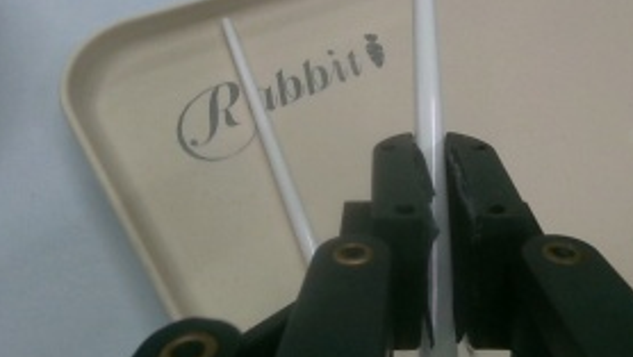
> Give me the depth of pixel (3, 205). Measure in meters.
0.175
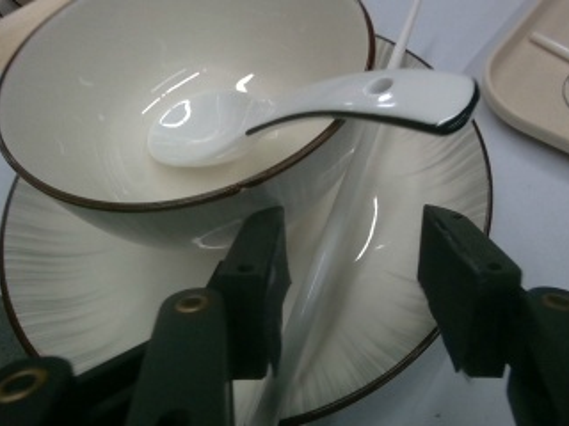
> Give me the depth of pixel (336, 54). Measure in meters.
0.131
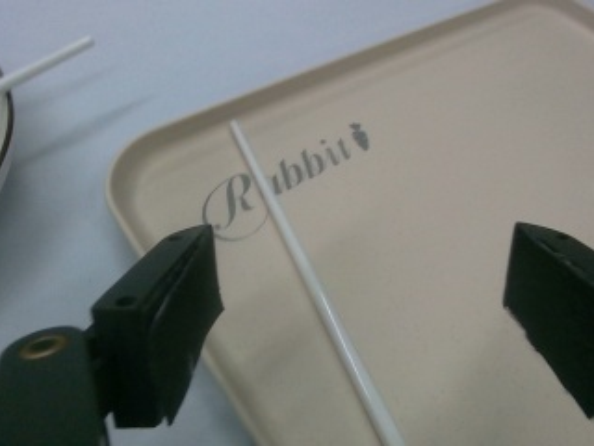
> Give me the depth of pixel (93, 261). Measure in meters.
0.168
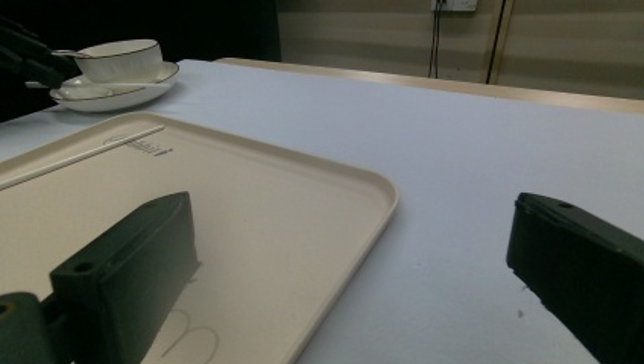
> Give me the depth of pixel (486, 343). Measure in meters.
0.157
